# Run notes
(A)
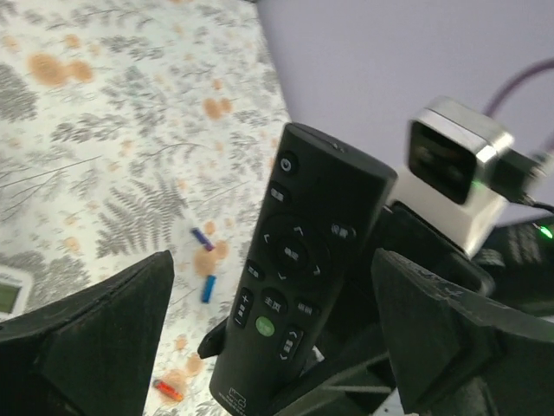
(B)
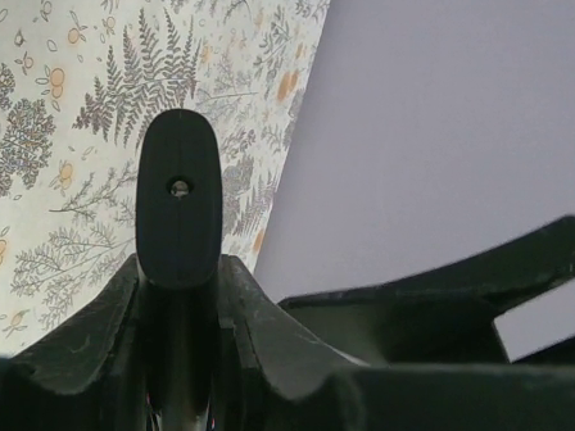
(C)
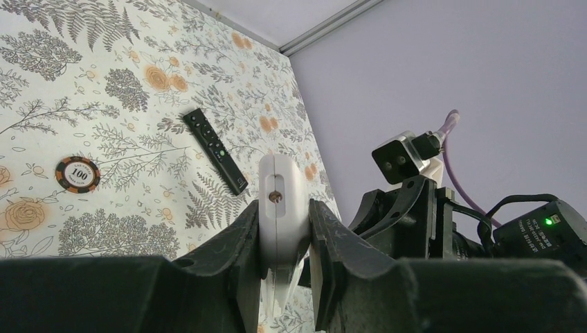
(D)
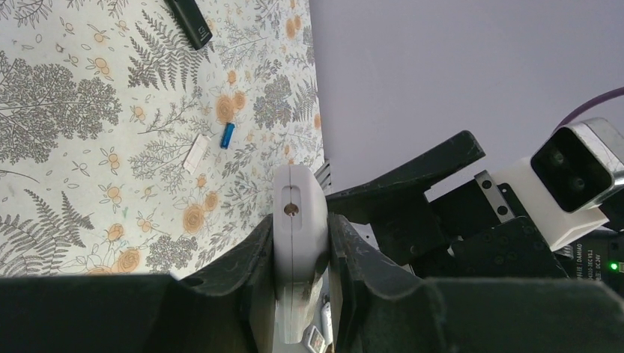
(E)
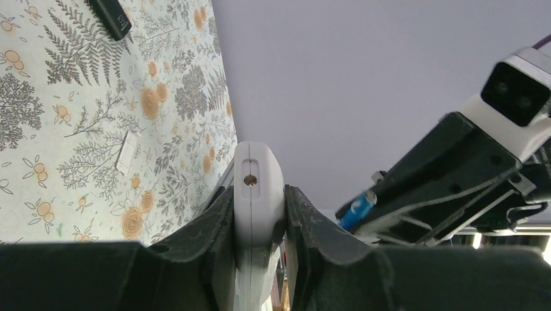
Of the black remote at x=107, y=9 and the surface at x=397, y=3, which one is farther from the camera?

the surface at x=397, y=3

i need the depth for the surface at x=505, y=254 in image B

23.1 cm

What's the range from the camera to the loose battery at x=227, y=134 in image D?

50.1 cm

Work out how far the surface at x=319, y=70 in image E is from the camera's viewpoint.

76.9 cm

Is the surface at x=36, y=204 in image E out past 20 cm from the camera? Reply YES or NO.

YES

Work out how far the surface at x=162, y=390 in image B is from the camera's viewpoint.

10.9 cm

